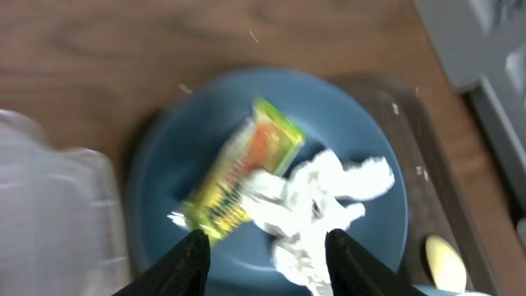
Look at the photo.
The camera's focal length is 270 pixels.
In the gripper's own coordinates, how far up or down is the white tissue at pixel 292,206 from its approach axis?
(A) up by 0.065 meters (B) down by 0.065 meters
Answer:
(B)
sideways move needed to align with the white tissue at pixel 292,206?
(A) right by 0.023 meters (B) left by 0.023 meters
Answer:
(A)
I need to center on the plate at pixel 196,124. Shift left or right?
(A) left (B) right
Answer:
(A)
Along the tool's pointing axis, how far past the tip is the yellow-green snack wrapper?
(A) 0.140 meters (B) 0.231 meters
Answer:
(A)
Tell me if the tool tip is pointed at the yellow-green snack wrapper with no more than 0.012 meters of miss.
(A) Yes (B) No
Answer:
(B)
